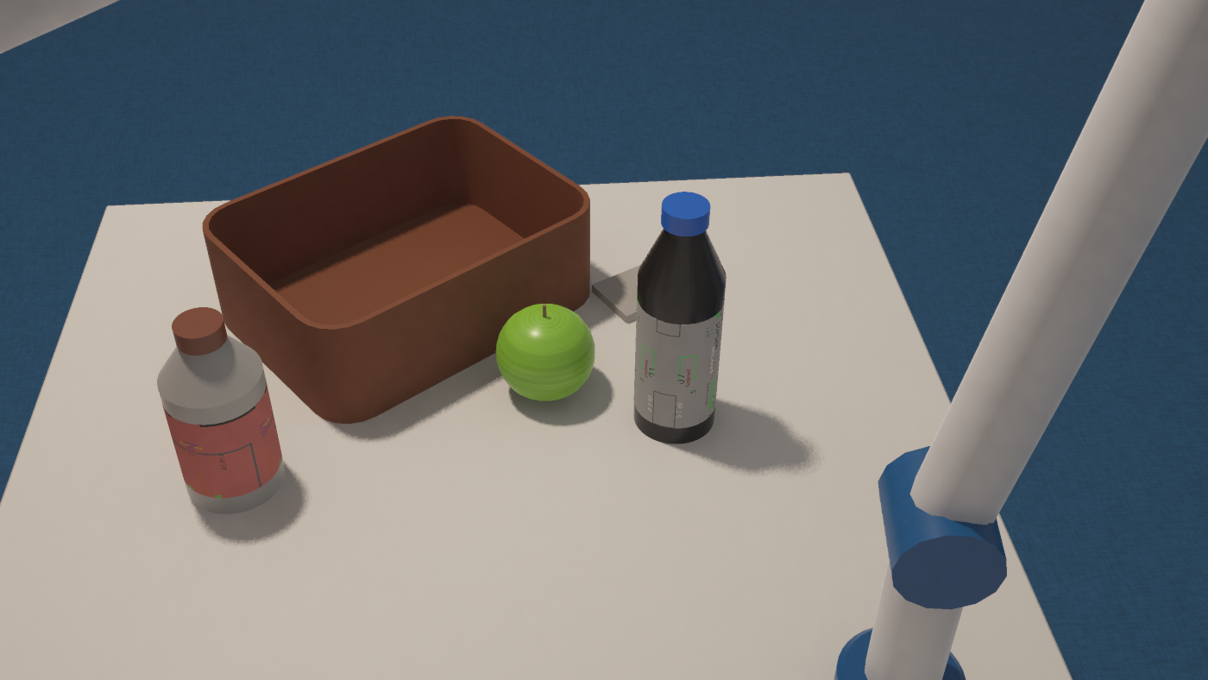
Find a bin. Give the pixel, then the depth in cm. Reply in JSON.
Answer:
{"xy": [390, 250], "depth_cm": 105.1}

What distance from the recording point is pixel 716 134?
2705 mm

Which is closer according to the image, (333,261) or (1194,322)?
(333,261)

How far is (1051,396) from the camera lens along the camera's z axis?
546mm

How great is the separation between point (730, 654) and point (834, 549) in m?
0.108

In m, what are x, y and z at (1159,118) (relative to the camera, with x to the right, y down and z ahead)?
(0.197, -0.078, 0.459)

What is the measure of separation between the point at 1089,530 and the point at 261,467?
140.2cm

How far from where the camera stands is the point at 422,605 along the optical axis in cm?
77.9

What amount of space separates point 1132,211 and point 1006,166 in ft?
7.357

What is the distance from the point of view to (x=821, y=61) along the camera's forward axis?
2954mm

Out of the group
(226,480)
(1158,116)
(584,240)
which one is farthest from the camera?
(584,240)

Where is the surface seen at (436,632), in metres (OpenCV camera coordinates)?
(-0.099, 0.172, 0.764)

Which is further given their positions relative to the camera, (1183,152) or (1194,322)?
(1194,322)

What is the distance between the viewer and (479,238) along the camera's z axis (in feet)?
3.495

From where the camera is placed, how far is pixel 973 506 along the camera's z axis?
58.8 centimetres

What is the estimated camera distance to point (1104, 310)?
51.7 cm

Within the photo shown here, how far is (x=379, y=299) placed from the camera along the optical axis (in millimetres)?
1002

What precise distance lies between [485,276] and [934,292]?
5.044 ft
